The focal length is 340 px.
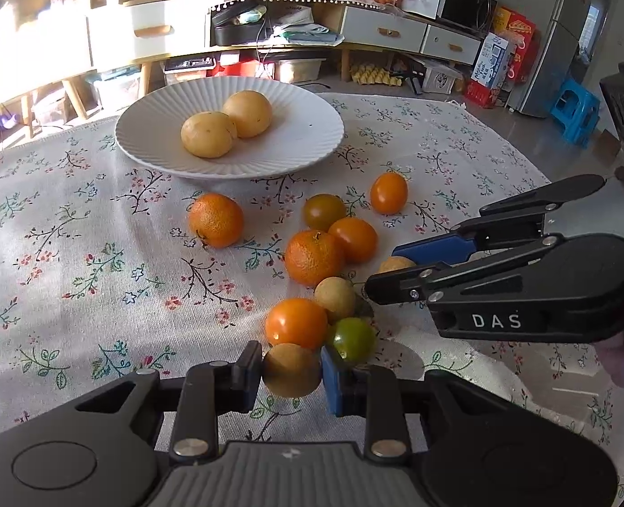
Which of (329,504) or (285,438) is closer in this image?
(329,504)

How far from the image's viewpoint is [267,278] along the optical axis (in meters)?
0.21

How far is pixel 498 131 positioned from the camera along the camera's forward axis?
4.744 feet

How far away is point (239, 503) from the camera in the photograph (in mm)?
43

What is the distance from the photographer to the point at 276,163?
0.26m

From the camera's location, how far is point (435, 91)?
154.9cm

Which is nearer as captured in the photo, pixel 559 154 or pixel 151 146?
pixel 151 146

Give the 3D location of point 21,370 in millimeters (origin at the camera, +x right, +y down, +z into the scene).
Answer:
(-168, 65, 131)

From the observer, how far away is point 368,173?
0.32 meters

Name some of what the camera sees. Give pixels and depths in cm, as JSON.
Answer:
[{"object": "white plate", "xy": [301, 145], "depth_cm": 28.8}, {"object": "green tomato", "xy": [353, 339], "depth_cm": 17.1}, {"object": "small brown fruit", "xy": [292, 369], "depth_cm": 13.7}, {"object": "orange tomato", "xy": [297, 323], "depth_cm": 16.9}, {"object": "flowered cloth", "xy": [54, 253], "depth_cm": 18.9}]

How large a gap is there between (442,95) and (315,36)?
83.1 centimetres

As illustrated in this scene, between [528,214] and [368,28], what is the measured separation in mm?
1366

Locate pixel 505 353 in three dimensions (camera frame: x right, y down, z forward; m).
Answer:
(0.139, 0.069, 0.203)

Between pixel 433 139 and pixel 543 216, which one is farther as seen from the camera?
pixel 433 139

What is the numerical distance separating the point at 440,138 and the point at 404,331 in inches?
12.40

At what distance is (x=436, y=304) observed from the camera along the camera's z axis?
0.406ft

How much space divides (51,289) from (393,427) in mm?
218

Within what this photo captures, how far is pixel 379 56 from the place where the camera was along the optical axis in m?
1.43
